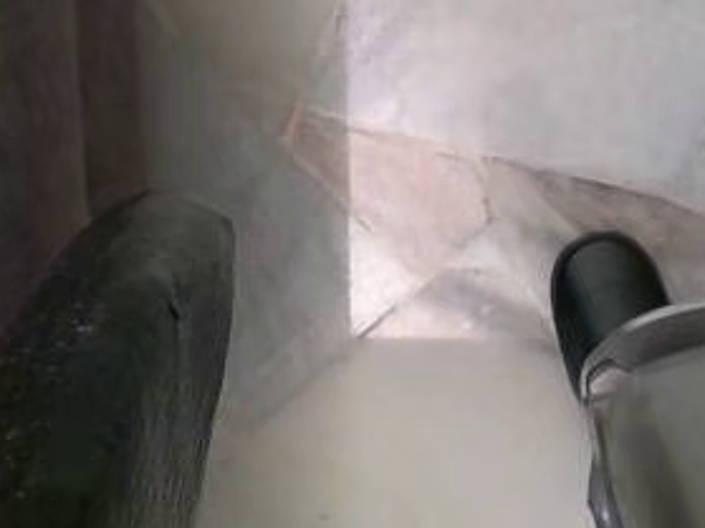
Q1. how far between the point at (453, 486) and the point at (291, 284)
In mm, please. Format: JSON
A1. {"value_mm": 166}

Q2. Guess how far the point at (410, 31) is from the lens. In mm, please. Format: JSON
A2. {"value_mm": 633}

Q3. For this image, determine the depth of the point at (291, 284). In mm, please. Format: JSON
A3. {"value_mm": 673}

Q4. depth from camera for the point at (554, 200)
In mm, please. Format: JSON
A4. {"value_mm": 632}

